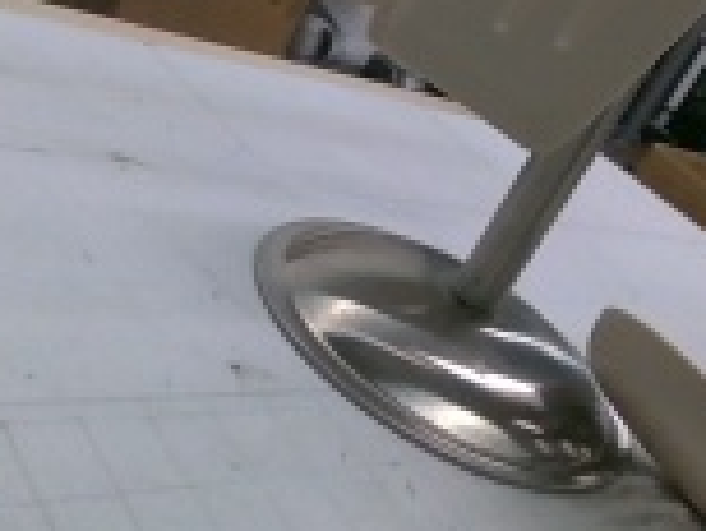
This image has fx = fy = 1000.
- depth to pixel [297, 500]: 25 centimetres.
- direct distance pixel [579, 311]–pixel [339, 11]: 227 centimetres.
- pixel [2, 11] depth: 44 centimetres.
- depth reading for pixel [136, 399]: 25 centimetres.
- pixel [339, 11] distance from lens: 263 centimetres.
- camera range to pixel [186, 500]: 22 centimetres.
